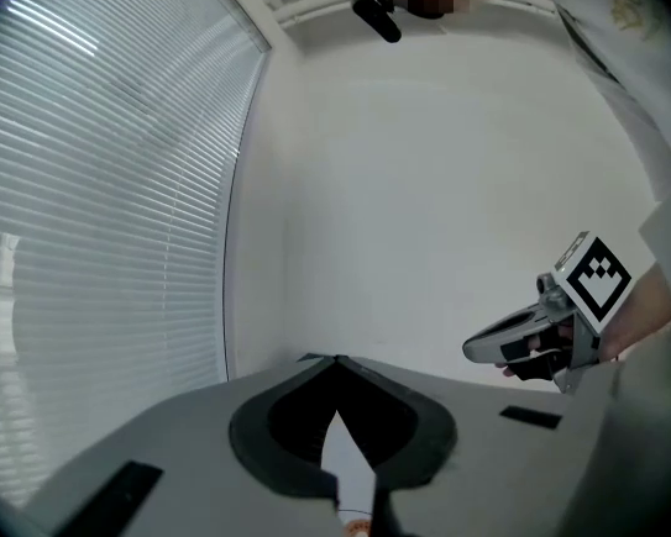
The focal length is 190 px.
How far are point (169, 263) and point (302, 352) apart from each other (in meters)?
0.54

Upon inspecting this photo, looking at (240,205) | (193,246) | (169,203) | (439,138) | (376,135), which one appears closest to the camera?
(169,203)

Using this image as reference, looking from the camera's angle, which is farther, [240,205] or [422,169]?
[422,169]

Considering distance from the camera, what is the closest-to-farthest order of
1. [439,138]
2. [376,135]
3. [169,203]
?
[169,203], [439,138], [376,135]

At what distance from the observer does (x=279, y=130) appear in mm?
731

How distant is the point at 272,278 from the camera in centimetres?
66.1

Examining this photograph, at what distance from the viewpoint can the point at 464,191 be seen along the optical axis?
0.56 meters

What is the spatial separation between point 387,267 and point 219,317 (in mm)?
542

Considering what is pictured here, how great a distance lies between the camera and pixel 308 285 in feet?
2.31

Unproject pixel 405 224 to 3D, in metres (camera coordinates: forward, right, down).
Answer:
(0.617, 0.244, -0.154)

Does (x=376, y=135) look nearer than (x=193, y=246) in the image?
No

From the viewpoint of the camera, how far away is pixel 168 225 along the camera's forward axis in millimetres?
339

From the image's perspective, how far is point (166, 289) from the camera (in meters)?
0.33

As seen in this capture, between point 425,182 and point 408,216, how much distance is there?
15.2 centimetres

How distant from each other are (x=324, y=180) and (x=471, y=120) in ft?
2.28

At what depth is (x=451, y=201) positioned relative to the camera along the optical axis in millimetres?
574

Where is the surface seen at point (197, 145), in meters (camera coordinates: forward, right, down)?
(0.389, -0.383, -0.347)

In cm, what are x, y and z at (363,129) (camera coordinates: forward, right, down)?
(70.8, 12.9, -61.7)

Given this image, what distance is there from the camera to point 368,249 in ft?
2.12

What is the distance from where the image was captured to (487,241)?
524 millimetres

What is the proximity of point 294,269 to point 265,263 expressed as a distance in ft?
0.43

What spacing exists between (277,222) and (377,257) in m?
0.41

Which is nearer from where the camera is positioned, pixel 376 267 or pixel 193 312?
pixel 193 312
